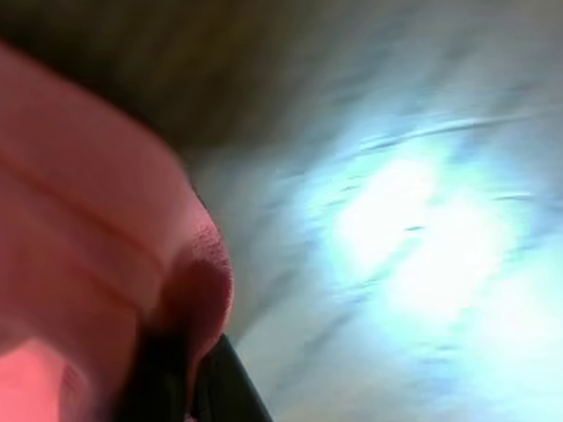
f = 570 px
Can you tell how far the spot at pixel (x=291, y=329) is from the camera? Around 9.9 centimeters.
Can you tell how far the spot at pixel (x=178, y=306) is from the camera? Around 8.7 centimeters.
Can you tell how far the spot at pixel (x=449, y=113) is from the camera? Around 8.0 centimeters.
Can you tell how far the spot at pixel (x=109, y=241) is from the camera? Around 8.1 centimeters.
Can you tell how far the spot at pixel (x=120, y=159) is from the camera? Around 7.5 centimeters.
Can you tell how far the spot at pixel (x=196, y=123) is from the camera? Around 7.6 centimeters.
